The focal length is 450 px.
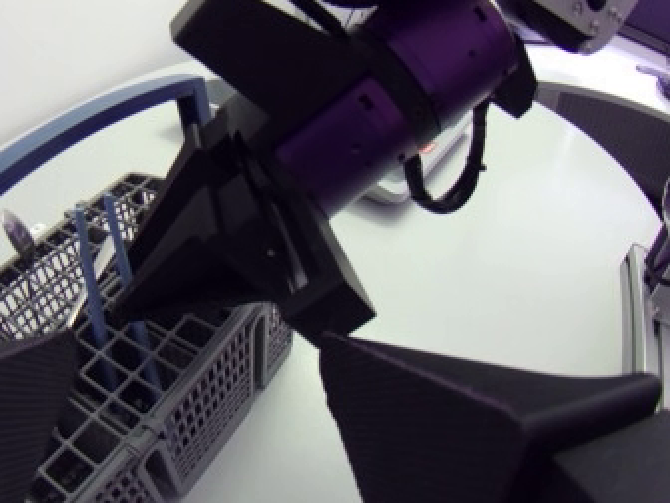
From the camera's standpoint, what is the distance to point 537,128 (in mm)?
731

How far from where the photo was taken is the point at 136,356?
20.3 cm

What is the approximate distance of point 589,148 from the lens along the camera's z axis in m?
0.700

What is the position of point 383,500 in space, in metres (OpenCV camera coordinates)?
(0.013, 0.048, 0.080)

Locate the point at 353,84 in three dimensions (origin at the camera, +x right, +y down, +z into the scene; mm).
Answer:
(9, -58, 153)

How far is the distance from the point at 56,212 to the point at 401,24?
1.502 feet

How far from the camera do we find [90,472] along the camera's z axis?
0.154 meters

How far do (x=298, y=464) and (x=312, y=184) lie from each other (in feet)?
0.670

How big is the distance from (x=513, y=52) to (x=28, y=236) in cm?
26.3

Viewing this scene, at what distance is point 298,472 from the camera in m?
0.277

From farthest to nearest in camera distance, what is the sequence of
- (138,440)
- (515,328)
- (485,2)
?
(515,328) > (138,440) > (485,2)

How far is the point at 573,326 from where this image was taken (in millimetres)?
398

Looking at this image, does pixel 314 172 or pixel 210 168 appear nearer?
pixel 314 172

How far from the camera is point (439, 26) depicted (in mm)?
150

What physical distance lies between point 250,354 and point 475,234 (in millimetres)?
315

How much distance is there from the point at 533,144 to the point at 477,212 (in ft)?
0.838

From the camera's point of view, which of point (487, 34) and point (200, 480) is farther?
point (200, 480)

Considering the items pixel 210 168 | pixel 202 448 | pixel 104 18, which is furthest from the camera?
pixel 104 18

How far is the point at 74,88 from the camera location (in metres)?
0.685

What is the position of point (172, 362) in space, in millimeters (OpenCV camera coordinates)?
(-78, 56, 208)

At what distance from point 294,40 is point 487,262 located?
369 millimetres

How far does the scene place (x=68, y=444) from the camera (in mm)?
153

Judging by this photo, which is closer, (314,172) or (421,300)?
(314,172)
